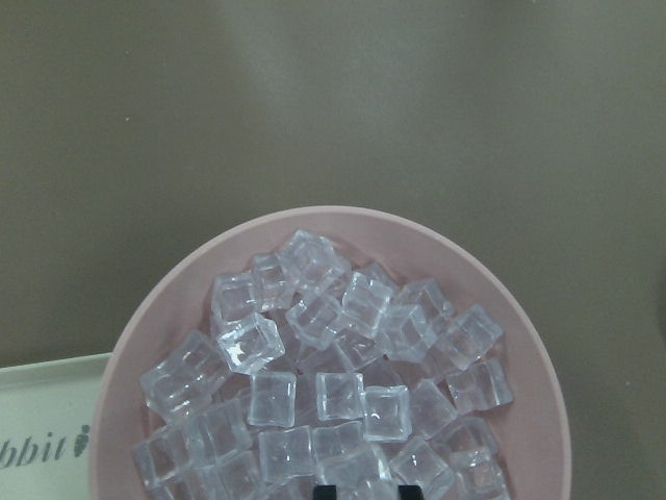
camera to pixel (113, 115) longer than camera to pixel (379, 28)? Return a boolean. false
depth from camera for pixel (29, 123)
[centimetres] 33.5 cm
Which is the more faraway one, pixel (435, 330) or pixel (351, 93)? pixel (351, 93)
